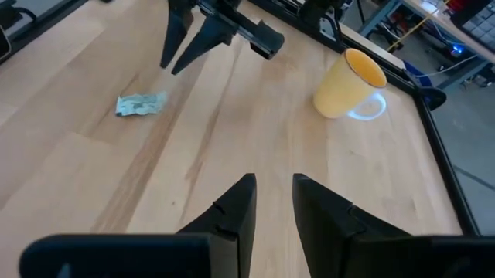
How far vertically does the cup at (x=353, y=84) sit from the gripper's forward line, in the gripper's own frame, in meters? Return JSON. Use signs: + is down.
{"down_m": -0.002}
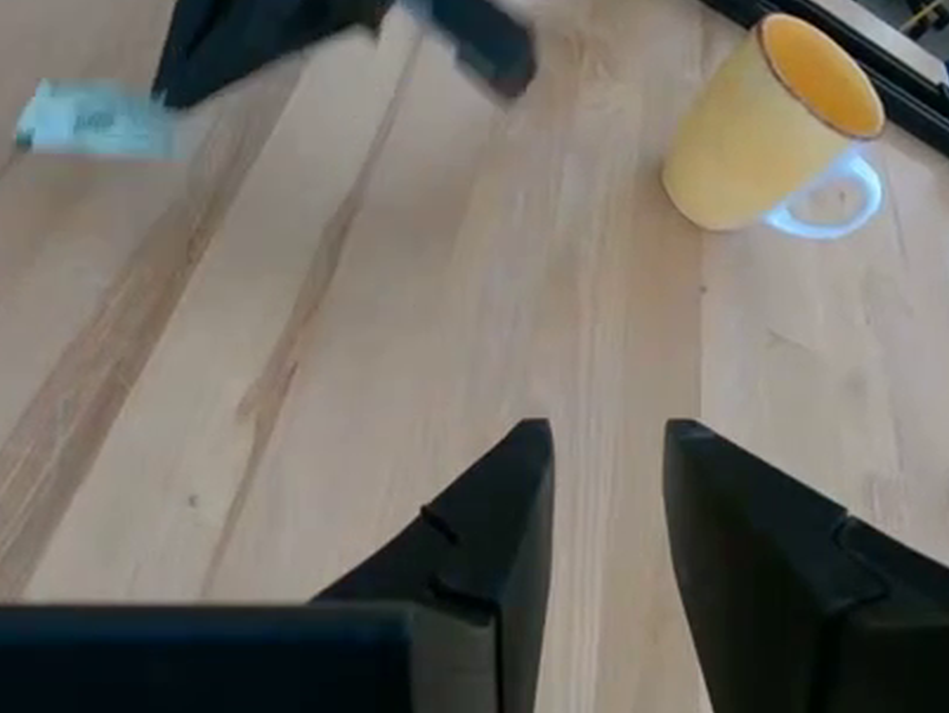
How far vertically does the cup at (x=780, y=123) sit from the gripper's forward line, in the gripper's own frame, in meters? Return JSON. Positive means down.
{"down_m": -0.014}
